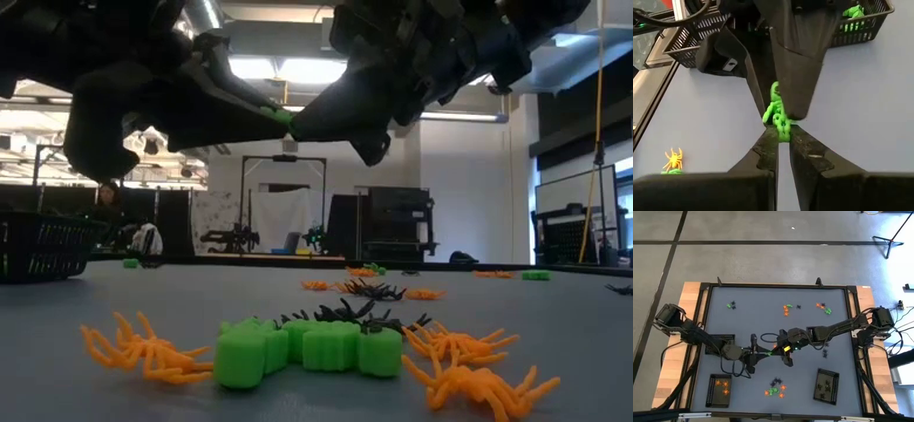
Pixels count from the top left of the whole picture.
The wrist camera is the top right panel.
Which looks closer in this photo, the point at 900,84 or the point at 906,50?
the point at 900,84

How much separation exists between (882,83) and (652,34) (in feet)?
8.070

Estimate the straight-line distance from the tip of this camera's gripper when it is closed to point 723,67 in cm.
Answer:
10.7

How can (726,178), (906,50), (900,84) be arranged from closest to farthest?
1. (726,178)
2. (900,84)
3. (906,50)

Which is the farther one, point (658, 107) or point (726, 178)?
point (658, 107)

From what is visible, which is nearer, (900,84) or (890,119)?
(890,119)

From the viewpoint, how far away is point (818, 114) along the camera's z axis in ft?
0.807

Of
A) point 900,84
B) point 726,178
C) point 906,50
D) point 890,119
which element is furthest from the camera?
point 906,50

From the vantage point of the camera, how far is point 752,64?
12.9 cm

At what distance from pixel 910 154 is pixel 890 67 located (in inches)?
4.75

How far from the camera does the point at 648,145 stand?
28.4cm

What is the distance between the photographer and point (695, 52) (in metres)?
0.328

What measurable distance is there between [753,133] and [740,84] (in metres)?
0.099

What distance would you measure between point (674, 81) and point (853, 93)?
320 mm

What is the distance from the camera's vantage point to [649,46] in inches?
77.65

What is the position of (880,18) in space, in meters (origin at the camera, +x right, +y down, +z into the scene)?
(0.142, -0.115, 0.255)

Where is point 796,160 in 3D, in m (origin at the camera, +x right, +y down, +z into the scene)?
(0.010, 0.025, 0.087)

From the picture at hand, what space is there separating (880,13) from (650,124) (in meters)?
0.381

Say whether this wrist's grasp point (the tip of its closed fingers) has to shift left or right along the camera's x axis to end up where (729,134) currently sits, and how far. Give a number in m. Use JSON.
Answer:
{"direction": "left", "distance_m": 0.066}

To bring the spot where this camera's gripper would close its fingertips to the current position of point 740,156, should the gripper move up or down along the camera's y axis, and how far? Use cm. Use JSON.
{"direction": "down", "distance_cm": 4.6}

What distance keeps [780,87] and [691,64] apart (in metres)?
0.314

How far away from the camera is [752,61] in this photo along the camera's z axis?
0.129m

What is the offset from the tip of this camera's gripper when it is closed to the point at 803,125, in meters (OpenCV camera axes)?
(0.032, 0.007, 0.132)

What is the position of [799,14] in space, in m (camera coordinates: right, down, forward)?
(0.013, -0.047, 0.099)

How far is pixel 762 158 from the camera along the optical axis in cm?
6.8

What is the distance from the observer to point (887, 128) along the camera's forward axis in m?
0.215

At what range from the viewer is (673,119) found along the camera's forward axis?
30.4cm
